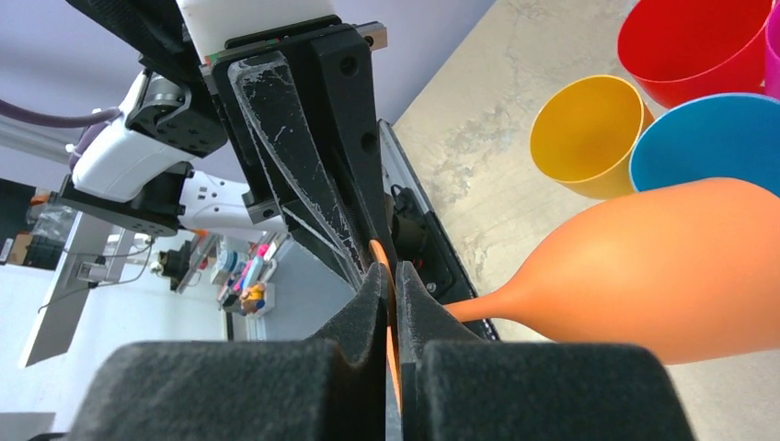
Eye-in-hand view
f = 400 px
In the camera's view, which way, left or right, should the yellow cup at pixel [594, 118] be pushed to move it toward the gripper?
Left.
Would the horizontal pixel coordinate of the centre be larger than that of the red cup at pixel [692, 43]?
No.
